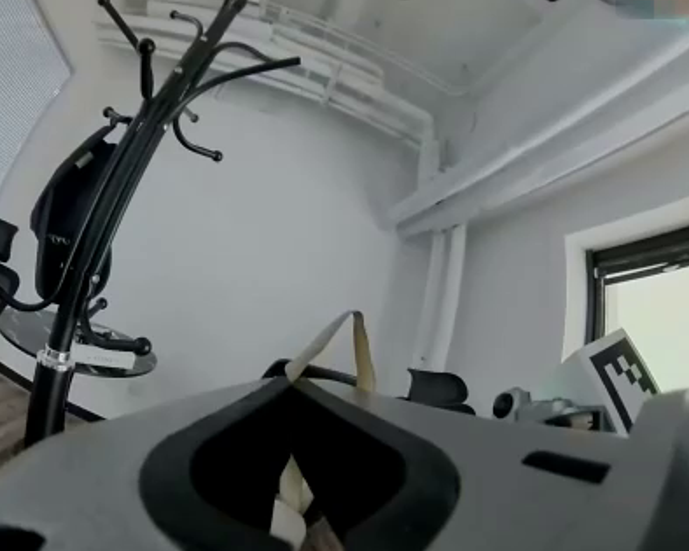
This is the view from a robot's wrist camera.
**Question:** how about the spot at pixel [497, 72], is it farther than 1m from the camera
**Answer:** Yes

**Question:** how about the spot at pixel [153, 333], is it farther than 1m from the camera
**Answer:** Yes

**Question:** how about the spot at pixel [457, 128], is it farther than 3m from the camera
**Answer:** No

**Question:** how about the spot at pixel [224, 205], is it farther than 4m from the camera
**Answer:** No

